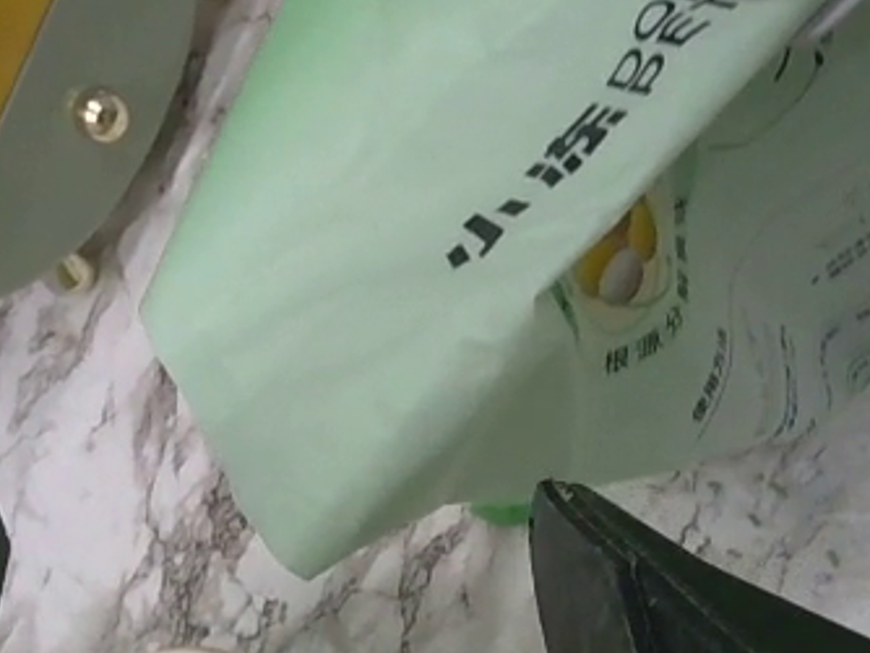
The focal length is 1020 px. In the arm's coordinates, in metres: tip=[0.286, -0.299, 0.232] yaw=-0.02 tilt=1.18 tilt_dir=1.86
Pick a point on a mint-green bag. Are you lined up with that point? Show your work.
Mint-green bag: at (540, 212)
Spot straight below the gripper: (281, 509)
Error right in the picture ~ 0.039 m
Error up in the picture ~ 0.040 m
Picture right, in the arm's axes = (cos(yaw), sin(yaw)) = (cos(-0.02), sin(-0.02)) = (1.000, -0.020)
Picture up, in the arm's axes = (-sin(yaw), cos(yaw)) = (0.020, 1.000)
Move = error right * picture right + error up * picture up = 0.039 * (1.000, -0.020) + 0.040 * (0.020, 1.000) = (0.040, 0.039) m
Goal = tip + move = (0.286, -0.299) + (0.040, 0.039) = (0.326, -0.260) m
Length of the move = sqrt(0.040**2 + 0.039**2) = 0.056 m
Lined up (within 0.02 m)? 0.056 >= 0.02, so no
